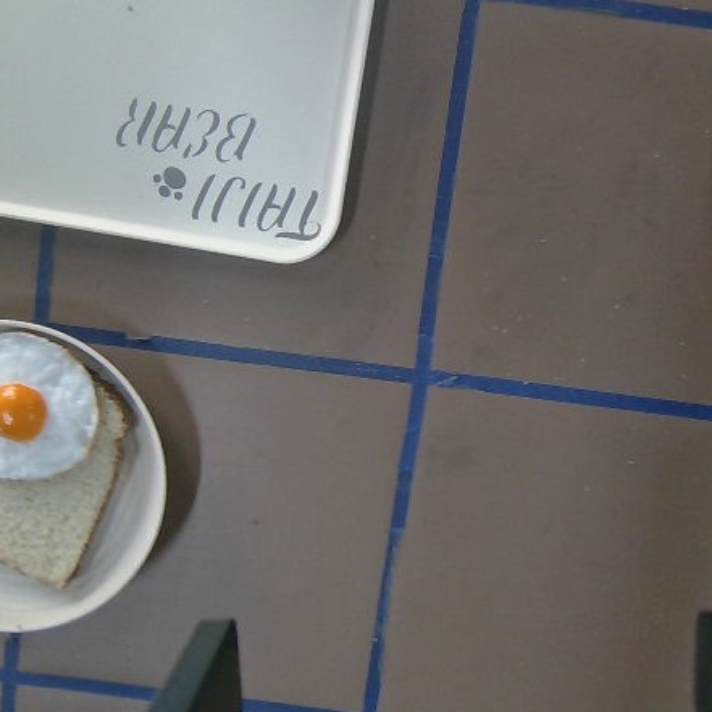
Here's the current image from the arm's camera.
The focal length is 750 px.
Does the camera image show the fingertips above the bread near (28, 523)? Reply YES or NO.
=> NO
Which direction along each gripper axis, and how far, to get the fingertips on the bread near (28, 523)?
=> 25.3 centimeters to the left / 7.3 centimeters down / 30.8 centimeters forward
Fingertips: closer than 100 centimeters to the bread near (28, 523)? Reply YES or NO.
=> YES
